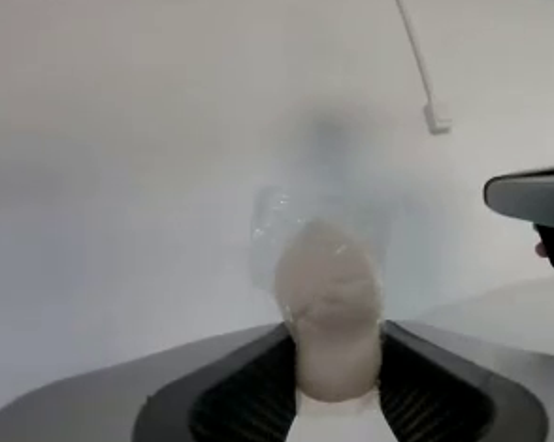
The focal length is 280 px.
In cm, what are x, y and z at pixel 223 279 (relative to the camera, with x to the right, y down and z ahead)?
(-14.4, 15.5, 77.2)

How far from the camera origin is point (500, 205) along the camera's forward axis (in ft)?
0.547

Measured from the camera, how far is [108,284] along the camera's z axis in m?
0.767

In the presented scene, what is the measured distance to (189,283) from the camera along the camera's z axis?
2.530ft

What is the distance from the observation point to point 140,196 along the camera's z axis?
30.36 inches

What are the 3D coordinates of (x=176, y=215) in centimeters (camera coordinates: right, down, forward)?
(-27.4, -1.2, 77.9)

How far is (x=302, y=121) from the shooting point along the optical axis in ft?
2.667

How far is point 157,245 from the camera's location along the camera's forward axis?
772 millimetres

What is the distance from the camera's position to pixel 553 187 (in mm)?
130

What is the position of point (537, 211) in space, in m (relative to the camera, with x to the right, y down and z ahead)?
(0.174, -0.001, 0.143)

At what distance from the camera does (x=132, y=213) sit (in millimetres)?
772

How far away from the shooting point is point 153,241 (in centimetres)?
77.2
